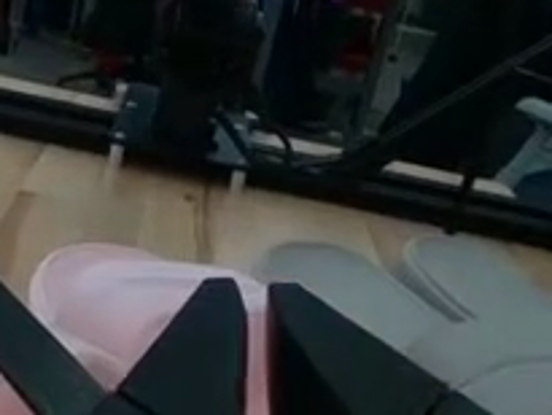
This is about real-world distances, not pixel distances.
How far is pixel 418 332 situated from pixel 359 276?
0.044m

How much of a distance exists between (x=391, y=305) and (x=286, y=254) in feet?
0.190

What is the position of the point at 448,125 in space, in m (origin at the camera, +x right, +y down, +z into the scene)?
(0.150, -0.073, 0.792)

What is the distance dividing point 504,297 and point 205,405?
42.1 centimetres

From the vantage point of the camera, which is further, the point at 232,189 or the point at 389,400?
the point at 232,189

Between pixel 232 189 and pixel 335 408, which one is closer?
pixel 335 408

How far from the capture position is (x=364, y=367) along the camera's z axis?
82 mm

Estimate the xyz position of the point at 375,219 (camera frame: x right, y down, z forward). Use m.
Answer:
(0.085, 0.010, 0.780)

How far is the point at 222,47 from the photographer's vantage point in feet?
2.401

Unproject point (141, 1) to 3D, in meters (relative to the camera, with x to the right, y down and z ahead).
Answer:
(-0.096, -0.146, 0.606)

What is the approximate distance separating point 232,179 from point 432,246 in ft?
0.926

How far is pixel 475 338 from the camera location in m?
0.340

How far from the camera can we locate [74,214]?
62.4 centimetres

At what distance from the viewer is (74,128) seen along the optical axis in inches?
30.08

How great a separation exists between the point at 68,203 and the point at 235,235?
5.04 inches

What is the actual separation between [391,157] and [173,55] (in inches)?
8.33

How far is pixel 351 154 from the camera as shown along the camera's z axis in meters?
0.786

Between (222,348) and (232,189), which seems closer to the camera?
(222,348)

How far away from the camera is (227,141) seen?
793 mm

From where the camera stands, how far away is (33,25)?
4.484 meters

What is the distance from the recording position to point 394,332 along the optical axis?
0.416m
